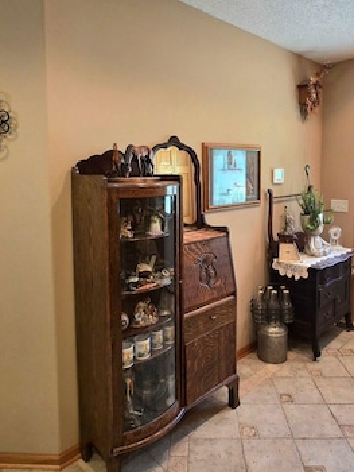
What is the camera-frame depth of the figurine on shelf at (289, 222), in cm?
316.7
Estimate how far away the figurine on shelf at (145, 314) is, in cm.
186.8
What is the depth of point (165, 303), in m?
1.944
